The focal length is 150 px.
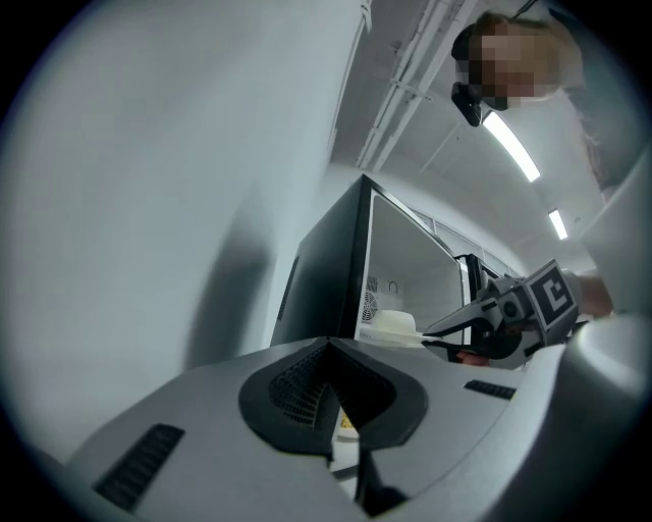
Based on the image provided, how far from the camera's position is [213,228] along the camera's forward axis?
160 mm

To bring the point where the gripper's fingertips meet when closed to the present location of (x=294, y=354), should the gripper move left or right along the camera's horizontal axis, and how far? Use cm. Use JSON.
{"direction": "left", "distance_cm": 2.6}

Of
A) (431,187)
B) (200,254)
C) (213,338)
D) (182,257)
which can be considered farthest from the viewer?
(431,187)

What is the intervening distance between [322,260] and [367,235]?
0.09 metres

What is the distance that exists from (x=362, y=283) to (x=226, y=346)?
29.1 cm

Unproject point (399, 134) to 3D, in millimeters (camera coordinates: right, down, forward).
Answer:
(747, -1300, 1187)

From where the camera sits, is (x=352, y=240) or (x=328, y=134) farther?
(x=328, y=134)

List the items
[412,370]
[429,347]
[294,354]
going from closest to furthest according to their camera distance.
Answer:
[412,370] → [294,354] → [429,347]

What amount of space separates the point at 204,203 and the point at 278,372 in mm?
171

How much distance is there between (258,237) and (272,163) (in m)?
0.15

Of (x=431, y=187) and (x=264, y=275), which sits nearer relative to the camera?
(x=264, y=275)

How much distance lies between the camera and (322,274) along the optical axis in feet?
0.78

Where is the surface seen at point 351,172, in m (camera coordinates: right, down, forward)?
(0.308, -1.050, 1.619)

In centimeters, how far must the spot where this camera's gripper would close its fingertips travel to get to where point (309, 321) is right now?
11.5

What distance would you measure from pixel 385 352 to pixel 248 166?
26.5 cm

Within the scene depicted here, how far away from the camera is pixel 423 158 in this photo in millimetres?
1919

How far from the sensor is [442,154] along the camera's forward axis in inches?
69.35

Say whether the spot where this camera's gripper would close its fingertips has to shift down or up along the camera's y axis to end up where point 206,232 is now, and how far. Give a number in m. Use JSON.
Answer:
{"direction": "up", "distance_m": 0.088}

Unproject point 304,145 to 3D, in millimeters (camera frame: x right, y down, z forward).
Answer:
(-68, -378, 419)

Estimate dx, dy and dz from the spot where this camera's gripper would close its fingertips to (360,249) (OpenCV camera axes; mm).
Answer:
(37, -72, 85)

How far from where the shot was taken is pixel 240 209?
210 millimetres

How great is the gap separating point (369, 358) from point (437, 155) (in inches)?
119.07

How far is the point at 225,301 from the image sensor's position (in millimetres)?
232

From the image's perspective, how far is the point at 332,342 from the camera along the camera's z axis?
98 millimetres

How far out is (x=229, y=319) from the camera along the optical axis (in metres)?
0.26

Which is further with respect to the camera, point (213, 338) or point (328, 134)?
point (328, 134)

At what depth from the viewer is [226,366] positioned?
0.06m
